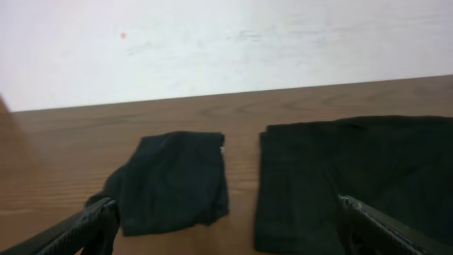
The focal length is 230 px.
- 0.07 m forward along the gripper axis — would that still leave it short of the black garment at x=167, y=187? True or false?
- true
- To center the gripper on the black garment at x=167, y=187, go left or right?
- left
- How far ahead of the fingertips, along the gripper's axis, is the black cloth at x=381, y=156, in metres?
- roughly 0.222 m
